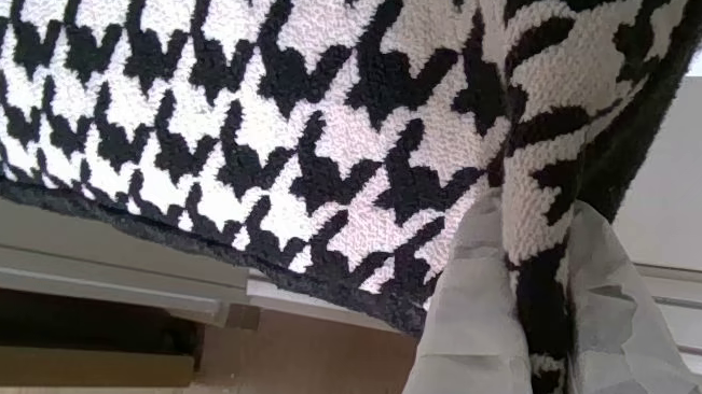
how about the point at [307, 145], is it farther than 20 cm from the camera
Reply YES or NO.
NO

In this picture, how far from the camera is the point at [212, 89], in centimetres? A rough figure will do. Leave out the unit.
17

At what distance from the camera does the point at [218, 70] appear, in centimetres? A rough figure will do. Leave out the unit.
16

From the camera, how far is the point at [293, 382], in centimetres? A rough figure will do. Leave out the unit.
88

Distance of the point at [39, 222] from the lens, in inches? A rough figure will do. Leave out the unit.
26

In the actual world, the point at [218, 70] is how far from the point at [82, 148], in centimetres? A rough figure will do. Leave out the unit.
6

